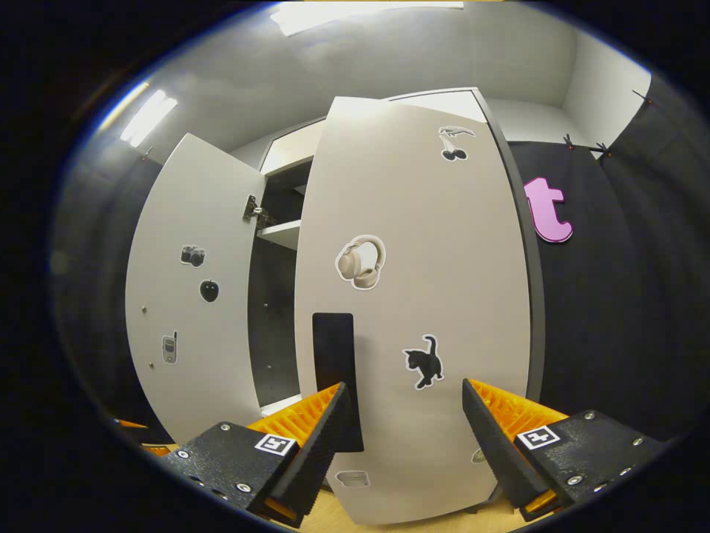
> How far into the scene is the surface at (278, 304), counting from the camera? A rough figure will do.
23 in from the camera.
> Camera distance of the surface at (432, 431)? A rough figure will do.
I'd estimate 9 in.
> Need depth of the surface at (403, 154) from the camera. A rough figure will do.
Close to 12 in.
